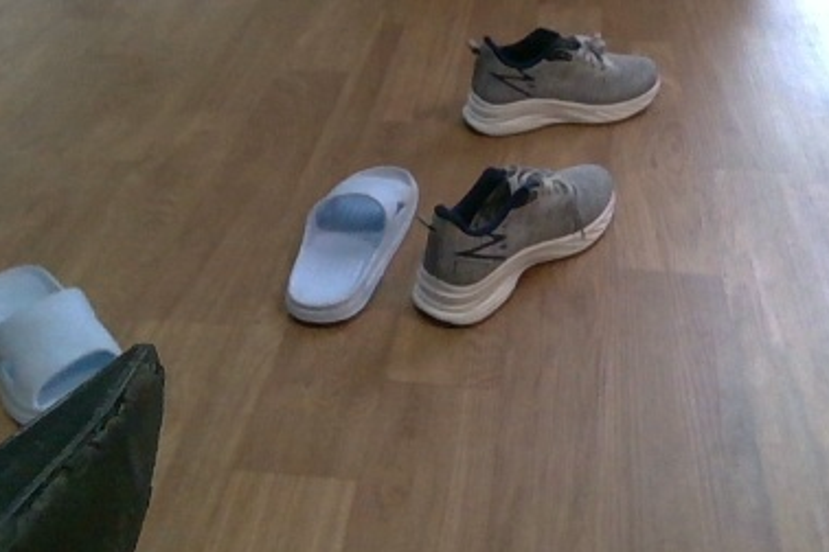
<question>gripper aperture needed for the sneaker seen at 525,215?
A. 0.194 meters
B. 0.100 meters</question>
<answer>B. 0.100 meters</answer>
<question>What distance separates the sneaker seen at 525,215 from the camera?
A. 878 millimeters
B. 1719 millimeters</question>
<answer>A. 878 millimeters</answer>
